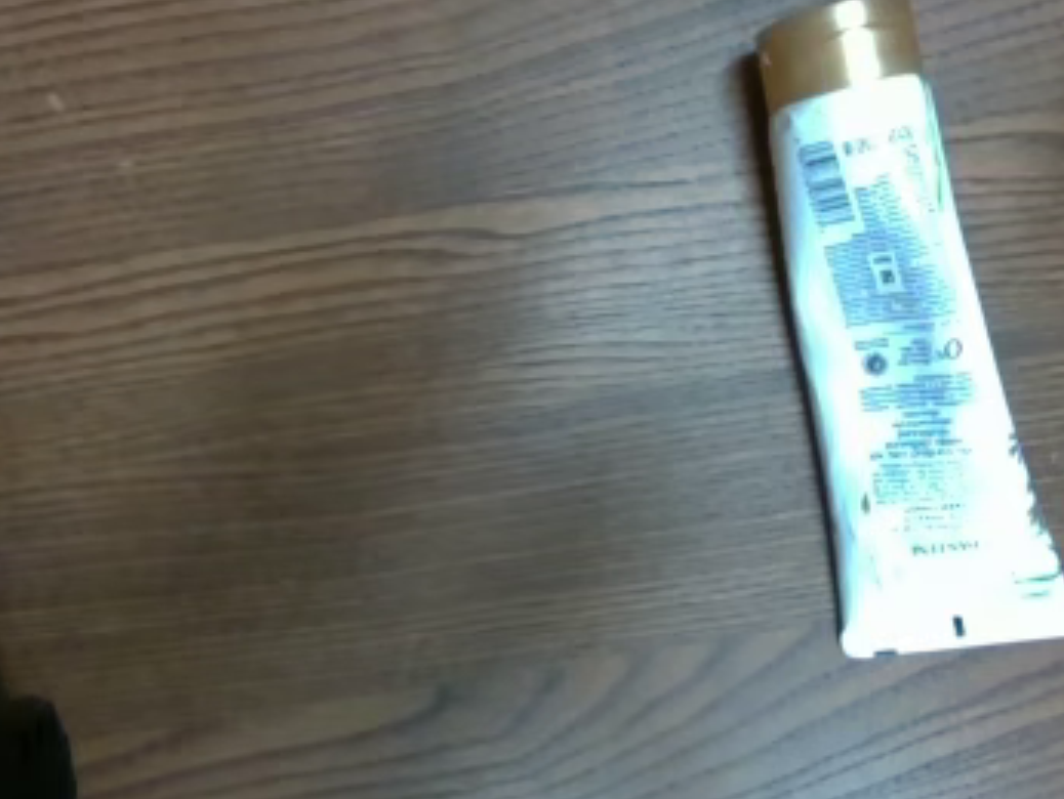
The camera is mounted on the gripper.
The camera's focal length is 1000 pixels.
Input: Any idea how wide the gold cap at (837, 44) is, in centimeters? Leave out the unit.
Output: 2.5
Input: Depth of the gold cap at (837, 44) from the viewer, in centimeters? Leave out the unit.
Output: 29.3
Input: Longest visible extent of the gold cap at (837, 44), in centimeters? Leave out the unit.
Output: 4.7
